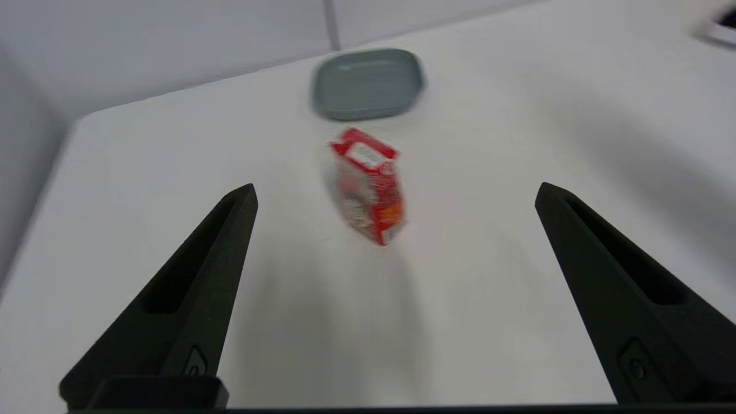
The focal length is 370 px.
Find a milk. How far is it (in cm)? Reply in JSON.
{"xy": [368, 184], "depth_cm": 25.8}
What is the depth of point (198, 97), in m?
0.49
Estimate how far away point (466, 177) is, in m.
0.35
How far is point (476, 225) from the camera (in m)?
0.32
